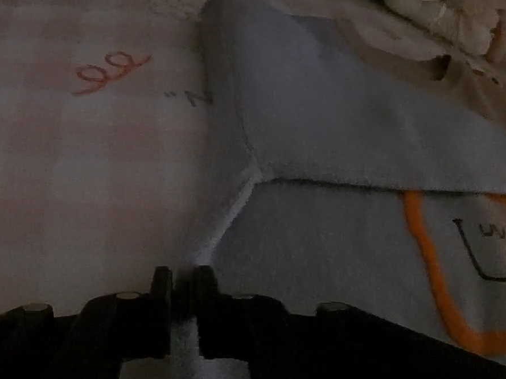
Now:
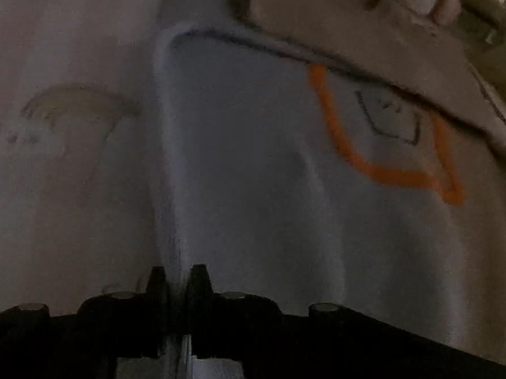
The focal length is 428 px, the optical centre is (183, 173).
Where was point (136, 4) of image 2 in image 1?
[177, 134]
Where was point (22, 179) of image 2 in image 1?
out of view
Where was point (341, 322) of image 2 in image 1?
on the gripper
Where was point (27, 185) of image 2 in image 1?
out of view
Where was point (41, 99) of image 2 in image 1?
hidden
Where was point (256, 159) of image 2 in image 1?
out of view
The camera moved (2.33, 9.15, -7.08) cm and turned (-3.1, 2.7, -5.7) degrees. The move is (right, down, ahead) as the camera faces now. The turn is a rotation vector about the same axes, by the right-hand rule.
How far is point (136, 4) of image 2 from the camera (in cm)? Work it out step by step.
Match in image 1: (177, 134)
Lens distortion: too large to triangulate
Depth ~ 30.1 cm
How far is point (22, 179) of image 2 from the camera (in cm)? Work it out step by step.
Match in image 1: out of view, so can't triangulate
Depth ~ 18.9 cm
